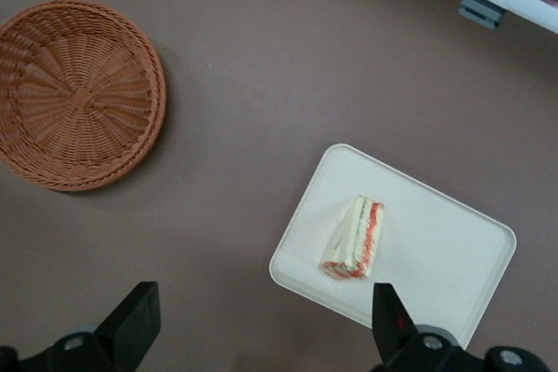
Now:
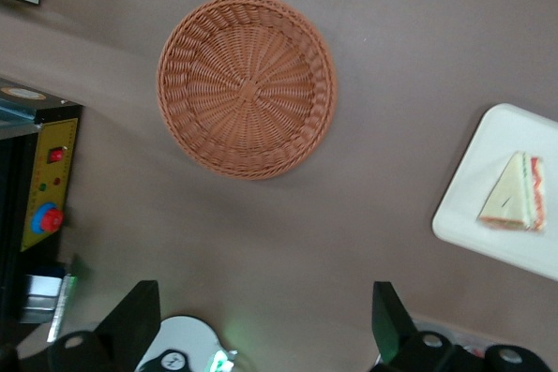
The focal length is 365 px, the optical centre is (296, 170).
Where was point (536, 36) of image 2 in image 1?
[375, 83]
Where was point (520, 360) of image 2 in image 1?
on the gripper
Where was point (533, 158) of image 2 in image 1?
[374, 204]
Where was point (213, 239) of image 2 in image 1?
[19, 263]
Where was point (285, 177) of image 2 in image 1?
[113, 198]
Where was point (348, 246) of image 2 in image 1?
[176, 286]
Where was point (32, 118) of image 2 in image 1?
out of view
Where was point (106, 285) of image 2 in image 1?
out of view
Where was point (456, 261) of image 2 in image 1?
[296, 315]
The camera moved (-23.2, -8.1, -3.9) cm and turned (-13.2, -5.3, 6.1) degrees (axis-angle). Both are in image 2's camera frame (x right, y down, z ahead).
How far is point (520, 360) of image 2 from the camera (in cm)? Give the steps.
In image 1: it moves with the camera, so can't triangulate
Depth by eye ≈ 9.2 cm
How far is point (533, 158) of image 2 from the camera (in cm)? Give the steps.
In image 1: (374, 204)
Lens distortion: small
Without the rotation = (374, 204) rotated by (13.2, 5.3, -6.1) degrees = (410, 109)
Shift in x = 410 - 533 = -123 px
Pixels from centre = 410 - 296 = 114 px
Depth = (focal length · move right - pixels from centre · move ahead) / shift = (365 · (-23.2) - 114 · (-3.9)) / (-123) = (-8468 - (-444.6)) / (-123) = -8023.4 / (-123) = 65.2 cm
